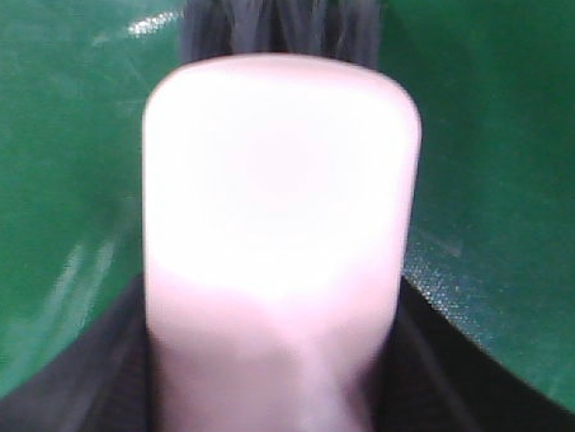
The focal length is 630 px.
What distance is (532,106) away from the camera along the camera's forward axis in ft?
0.456

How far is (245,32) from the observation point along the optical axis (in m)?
0.127

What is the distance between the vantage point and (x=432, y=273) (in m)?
0.162

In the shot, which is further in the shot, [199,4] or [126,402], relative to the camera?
[199,4]

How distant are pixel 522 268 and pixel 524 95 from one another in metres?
0.046

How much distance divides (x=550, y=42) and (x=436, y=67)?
0.024 m

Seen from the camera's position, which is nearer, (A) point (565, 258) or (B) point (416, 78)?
(B) point (416, 78)

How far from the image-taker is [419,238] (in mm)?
157

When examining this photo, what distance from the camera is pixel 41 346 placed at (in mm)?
177

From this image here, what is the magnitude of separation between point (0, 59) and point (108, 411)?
93mm

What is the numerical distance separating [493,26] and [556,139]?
0.031m

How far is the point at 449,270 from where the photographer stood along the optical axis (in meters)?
0.161

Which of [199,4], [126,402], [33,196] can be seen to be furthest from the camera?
[33,196]

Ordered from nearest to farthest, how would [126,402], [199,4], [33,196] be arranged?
[126,402]
[199,4]
[33,196]

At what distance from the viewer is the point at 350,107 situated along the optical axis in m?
0.091

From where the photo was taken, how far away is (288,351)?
101 millimetres

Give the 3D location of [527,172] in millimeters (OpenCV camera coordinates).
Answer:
(55, -10, 147)

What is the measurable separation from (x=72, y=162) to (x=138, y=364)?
0.071m

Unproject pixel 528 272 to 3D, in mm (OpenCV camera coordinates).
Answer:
(60, 14, 161)

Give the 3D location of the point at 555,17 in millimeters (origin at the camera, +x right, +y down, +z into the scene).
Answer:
(55, -41, 129)

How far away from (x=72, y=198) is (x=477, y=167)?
3.82 inches

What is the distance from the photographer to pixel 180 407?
0.107m

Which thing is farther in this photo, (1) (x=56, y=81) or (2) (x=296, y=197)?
(1) (x=56, y=81)
